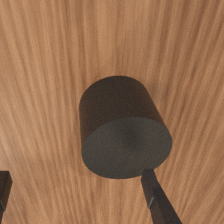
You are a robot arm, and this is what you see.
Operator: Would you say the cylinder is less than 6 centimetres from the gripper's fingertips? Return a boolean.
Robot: True
